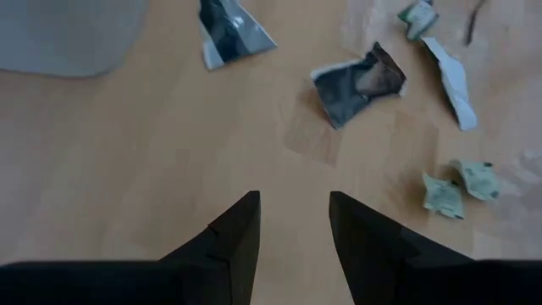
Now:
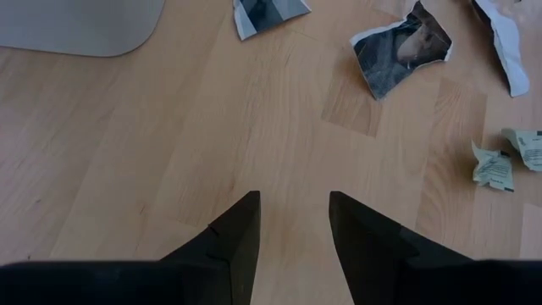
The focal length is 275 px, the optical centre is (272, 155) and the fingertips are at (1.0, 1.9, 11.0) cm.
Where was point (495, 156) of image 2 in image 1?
[444, 185]
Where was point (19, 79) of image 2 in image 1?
out of view
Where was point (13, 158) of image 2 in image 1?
out of view
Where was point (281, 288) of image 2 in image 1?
out of view
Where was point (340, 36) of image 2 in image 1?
[303, 70]
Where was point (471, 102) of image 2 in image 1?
[424, 135]
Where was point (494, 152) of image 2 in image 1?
[444, 181]
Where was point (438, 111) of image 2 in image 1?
[393, 142]
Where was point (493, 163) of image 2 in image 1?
[443, 191]
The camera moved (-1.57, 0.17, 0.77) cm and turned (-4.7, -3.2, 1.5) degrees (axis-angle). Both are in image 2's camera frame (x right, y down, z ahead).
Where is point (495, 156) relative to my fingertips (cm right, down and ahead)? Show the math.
Match in image 1: (444, 185)
Lens distortion: small
Corrected for the turn = (444, 185) rotated by (4.7, 3.2, -1.5) degrees = (466, 158)
Parallax in x = 466 - 495 = -29 px
Pixels from centre = 466 - 272 = 194 px
Depth = (focal length × move right - pixels from centre × move ahead) / parallax = (275 × (-1.57) - 194 × 0.77) / (-29) = (-431.75 - 149.38) / (-29) = -581.13 / (-29) = 20.0 cm
Right of the camera ≈ 16.4 cm
Down from the camera ≈ 0.1 cm
From the fingertips = (right, down, depth) - fingertips = (16.4, 0.1, 20.0) - (1.0, 1.9, 11.0) = (15.4, -1.8, 9.0) cm
Would the fingertips close on that exact spot? no
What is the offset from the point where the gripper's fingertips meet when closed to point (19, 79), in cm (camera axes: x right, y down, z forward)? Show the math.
Match in image 1: out of view, so can't triangulate
Depth ≈ 16.2 cm
Right of the camera ≈ -15.1 cm
Down from the camera ≈ -4.5 cm
From the fingertips = (right, down, depth) - fingertips = (-15.1, -4.5, 16.2) - (1.0, 1.9, 11.0) = (-16.1, -6.4, 5.2) cm
Would the fingertips close on that exact spot? no
